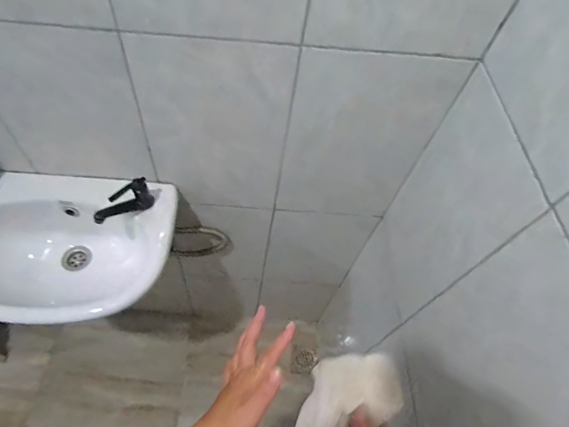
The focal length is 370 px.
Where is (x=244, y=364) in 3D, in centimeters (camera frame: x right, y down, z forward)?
(-4.5, 17.0, 41.1)

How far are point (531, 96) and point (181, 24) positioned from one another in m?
0.41

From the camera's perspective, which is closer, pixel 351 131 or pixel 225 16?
pixel 225 16

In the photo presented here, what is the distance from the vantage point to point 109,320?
1262 mm

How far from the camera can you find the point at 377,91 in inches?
22.28

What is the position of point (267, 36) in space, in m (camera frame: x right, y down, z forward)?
(-0.023, -0.233, 0.482)

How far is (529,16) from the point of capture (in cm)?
43.8

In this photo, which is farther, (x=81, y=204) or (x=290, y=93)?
(x=81, y=204)

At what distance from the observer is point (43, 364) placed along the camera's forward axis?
1187 millimetres

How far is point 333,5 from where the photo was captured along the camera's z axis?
1.486ft

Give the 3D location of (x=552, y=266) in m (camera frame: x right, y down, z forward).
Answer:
(0.259, 0.052, 0.380)

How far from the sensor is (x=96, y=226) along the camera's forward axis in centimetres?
75.0

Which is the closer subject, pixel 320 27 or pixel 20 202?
pixel 320 27

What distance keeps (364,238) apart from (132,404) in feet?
3.14

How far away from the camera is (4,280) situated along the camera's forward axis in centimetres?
66.3

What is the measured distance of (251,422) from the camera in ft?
1.18

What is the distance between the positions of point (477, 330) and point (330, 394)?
20.6 centimetres

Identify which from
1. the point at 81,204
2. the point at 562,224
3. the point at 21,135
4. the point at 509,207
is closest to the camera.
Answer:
the point at 562,224

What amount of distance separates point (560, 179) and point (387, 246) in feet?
1.41

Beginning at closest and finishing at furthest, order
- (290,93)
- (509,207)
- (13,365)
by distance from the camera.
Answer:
1. (509,207)
2. (290,93)
3. (13,365)

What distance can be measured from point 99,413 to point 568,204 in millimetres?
1368

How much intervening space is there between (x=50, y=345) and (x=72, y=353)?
0.08 meters

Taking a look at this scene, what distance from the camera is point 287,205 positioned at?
80.3cm
